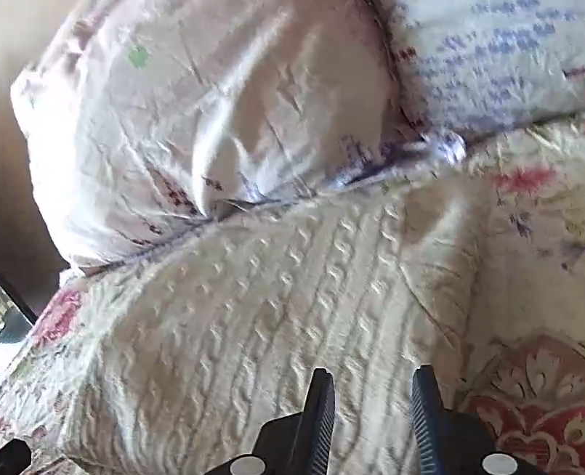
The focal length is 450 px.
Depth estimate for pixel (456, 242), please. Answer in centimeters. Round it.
Its depth is about 18 cm.
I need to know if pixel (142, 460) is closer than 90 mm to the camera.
No.
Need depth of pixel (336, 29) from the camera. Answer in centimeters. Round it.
Depth: 34 cm.
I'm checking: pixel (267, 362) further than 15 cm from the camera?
Yes.
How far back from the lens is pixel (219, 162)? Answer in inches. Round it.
Around 16 in.
